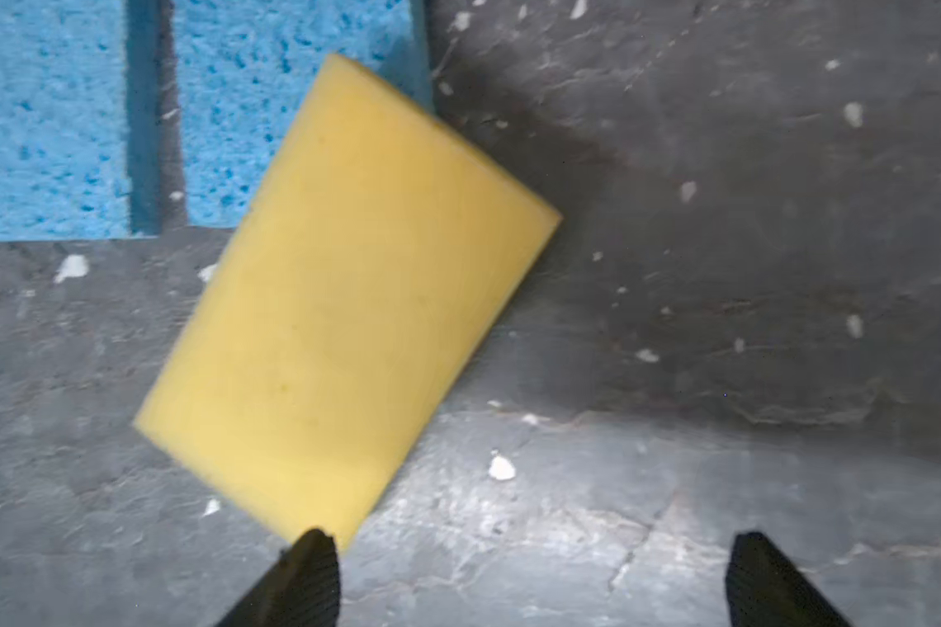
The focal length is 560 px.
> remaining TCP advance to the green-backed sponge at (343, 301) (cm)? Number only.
6.3
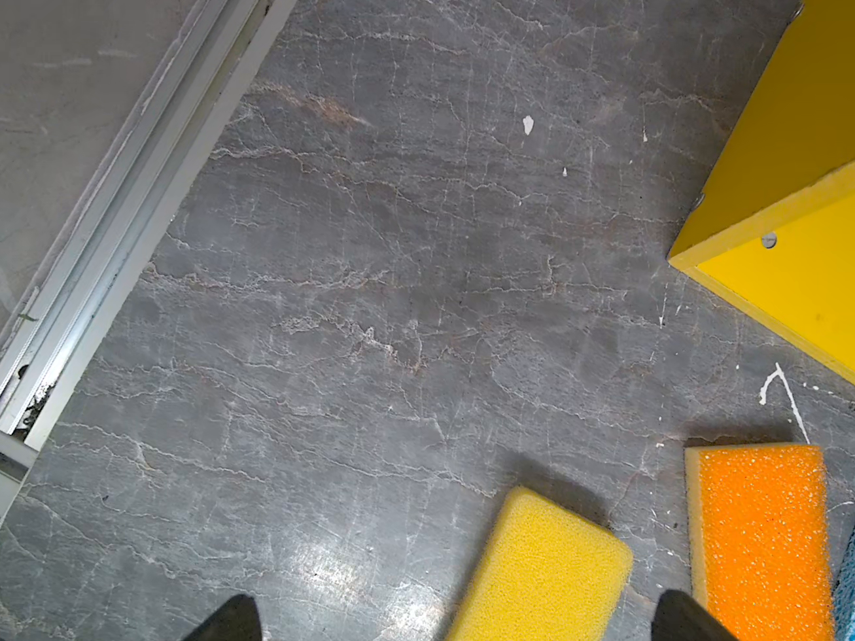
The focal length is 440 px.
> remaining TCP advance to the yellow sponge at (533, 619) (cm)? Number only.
9.0
